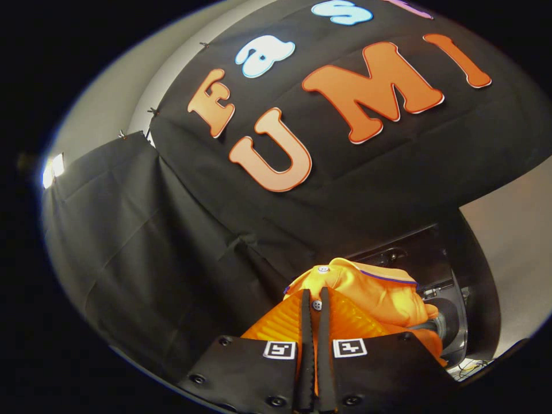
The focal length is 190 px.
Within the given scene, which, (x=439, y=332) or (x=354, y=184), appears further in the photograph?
(x=354, y=184)

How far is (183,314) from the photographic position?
0.641m

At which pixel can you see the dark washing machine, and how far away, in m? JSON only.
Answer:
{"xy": [448, 298], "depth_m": 0.228}

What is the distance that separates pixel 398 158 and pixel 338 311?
1.914 ft

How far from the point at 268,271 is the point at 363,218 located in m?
0.536

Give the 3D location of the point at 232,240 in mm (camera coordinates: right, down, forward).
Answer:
(-217, 183, 892)

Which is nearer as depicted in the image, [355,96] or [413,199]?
[355,96]

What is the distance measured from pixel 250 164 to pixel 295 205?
265 mm

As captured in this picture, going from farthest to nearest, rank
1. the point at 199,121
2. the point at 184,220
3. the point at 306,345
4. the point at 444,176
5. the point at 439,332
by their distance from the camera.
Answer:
the point at 184,220 > the point at 199,121 > the point at 444,176 > the point at 439,332 > the point at 306,345

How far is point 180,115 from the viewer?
0.758m

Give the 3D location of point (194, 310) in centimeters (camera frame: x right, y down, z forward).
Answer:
(-40.5, 52.0, 68.1)

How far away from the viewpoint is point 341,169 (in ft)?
1.969

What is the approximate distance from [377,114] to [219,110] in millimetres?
598

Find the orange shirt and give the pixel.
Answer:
[379,294]

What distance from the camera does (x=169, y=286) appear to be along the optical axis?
0.677 metres

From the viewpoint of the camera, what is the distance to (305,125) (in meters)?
0.564

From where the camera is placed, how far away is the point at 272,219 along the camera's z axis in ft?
2.858

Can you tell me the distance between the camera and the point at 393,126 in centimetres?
44.2

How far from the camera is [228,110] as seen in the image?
64.8 cm
